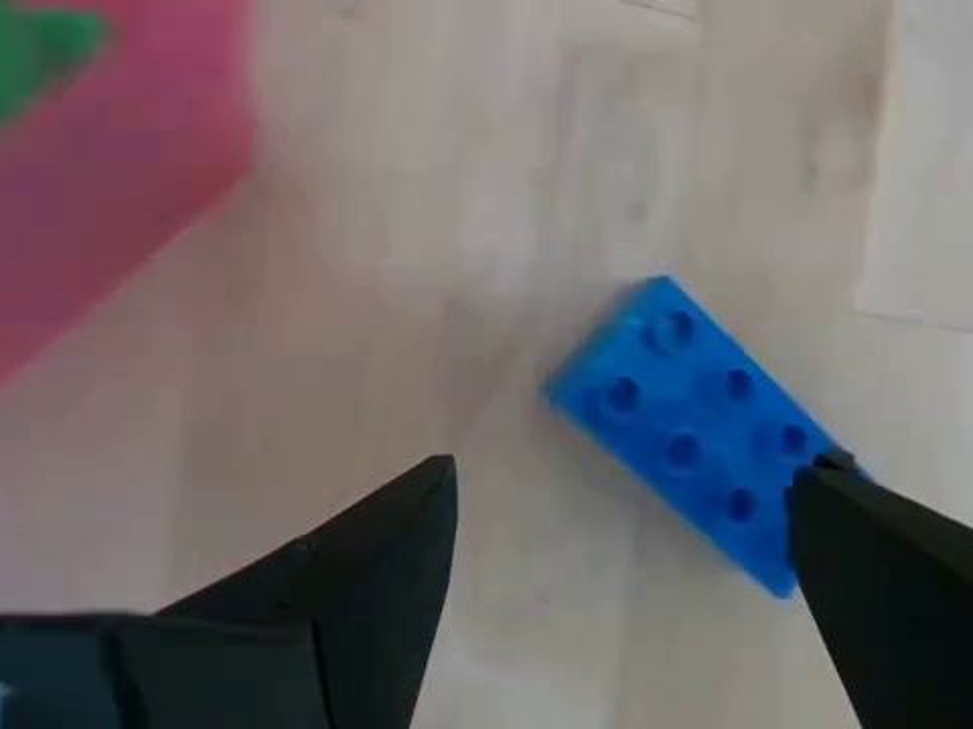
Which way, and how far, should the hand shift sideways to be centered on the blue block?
Right: 1.8 centimeters
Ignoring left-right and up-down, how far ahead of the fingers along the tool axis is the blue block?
Approximately 1.6 centimeters
